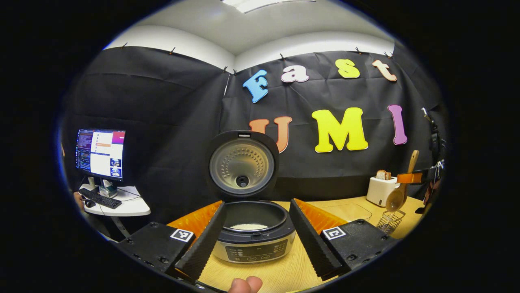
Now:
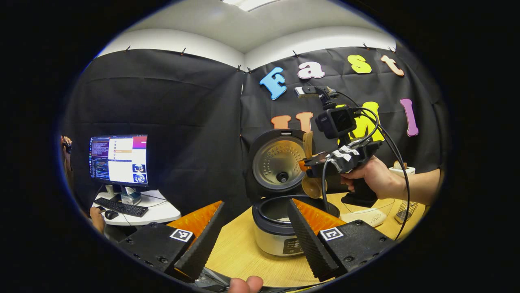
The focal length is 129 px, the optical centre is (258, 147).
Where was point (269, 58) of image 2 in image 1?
[258, 60]
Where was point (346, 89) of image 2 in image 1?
[329, 94]
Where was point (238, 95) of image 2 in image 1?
[220, 96]
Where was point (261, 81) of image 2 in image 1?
[244, 84]
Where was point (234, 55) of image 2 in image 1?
[225, 56]
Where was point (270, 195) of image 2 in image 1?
[229, 200]
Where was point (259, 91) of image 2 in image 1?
[242, 94]
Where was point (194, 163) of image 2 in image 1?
[170, 162]
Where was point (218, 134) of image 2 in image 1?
[195, 135]
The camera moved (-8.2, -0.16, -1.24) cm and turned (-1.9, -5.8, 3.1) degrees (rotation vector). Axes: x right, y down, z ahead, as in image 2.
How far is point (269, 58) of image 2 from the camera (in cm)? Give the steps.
Same point in image 1: (258, 60)
Lens distortion: too large to triangulate
Estimated depth ~ 131.9 cm
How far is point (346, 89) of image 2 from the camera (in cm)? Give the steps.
Same point in image 1: (329, 94)
Lens distortion: too large to triangulate
Estimated depth ~ 62.8 cm
